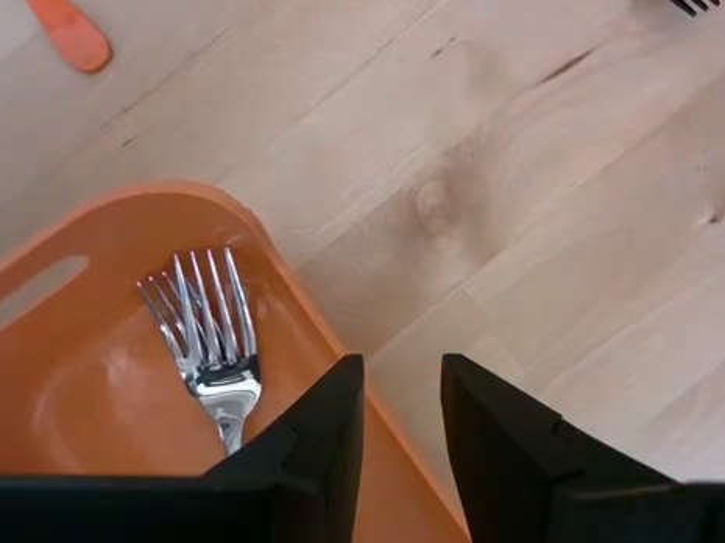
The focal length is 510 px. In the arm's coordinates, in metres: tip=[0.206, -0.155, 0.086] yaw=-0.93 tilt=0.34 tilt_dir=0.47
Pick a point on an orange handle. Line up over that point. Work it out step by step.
Orange handle: pixel (80, 41)
Where the gripper would land: (364, 329)
Gap right in the image ≈ -0.116 m
Gap up in the image ≈ 0.119 m
Image right, in the arm's axes = (cos(yaw), sin(yaw)) = (cos(-0.93), sin(-0.93)) = (0.598, -0.802)
Image up, in the arm's axes = (-sin(yaw), cos(yaw)) = (0.802, 0.598)
Move = gap right * image right + gap up * image up = -0.116 * (0.598, -0.802) + 0.119 * (0.802, 0.598) = (0.026, 0.164) m
New position = tip + move = (0.206, -0.155) + (0.026, 0.164) = (0.232, 0.009) m
Distance to move = sqrt(0.026^2 + 0.164^2) = 0.166 m
Lined up already (within 0.02 m)? 0.166 >= 0.02, so no
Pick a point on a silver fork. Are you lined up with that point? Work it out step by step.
Silver fork: pixel (215, 365)
Where the gripper would land: (364, 329)
Gap right in the image ≈ -0.060 m
Gap up in the image ≈ -0.013 m
Image right, in the arm's axes = (cos(yaw), sin(yaw)) = (cos(-0.93), sin(-0.93)) = (0.598, -0.802)
Image up, in the arm's axes = (-sin(yaw), cos(yaw)) = (0.802, 0.598)
Move = gap right * image right + gap up * image up = -0.060 * (0.598, -0.802) + (-0.013) * (0.802, 0.598) = (-0.046, 0.040) m
New position = tip + move = (0.206, -0.155) + (-0.046, 0.040) = (0.160, -0.115) m
Distance to move = sqrt((-0.046)^2 + 0.040^2) = 0.061 m
Lined up (within 0.02 m)? 0.061 >= 0.02, so no
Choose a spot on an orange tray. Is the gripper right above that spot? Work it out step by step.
Orange tray: pixel (45, 395)
Where the gripper would land: (364, 329)
Gap right in the image ≈ -0.129 m
Gap up in the image ≈ -0.025 m
Image right, in the arm's axes = (cos(yaw), sin(yaw)) = (cos(-0.93), sin(-0.93)) = (0.598, -0.802)
Image up, in the arm's axes = (-sin(yaw), cos(yaw)) = (0.802, 0.598)
Move = gap right * image right + gap up * image up = -0.129 * (0.598, -0.802) + (-0.025) * (0.802, 0.598) = (-0.097, 0.089) m
New position = tip + move = (0.206, -0.155) + (-0.097, 0.089) = (0.109, -0.066) m
Distance to move = sqrt((-0.097)^2 + 0.089^2) = 0.132 m
Lined up (within 0.02 m)? 0.132 >= 0.02, so no
